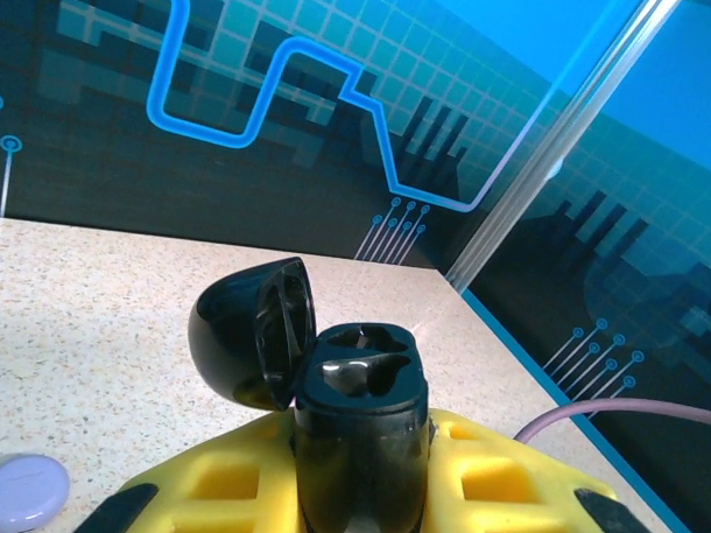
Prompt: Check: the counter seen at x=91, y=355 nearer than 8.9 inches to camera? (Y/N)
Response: N.

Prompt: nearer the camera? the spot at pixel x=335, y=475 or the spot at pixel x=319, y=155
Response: The spot at pixel x=335, y=475.

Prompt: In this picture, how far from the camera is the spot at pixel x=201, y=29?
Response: Approximately 18.6 inches.

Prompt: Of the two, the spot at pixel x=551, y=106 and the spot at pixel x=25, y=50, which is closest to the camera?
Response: The spot at pixel x=25, y=50.

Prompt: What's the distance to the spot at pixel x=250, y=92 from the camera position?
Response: Approximately 21.2 inches.

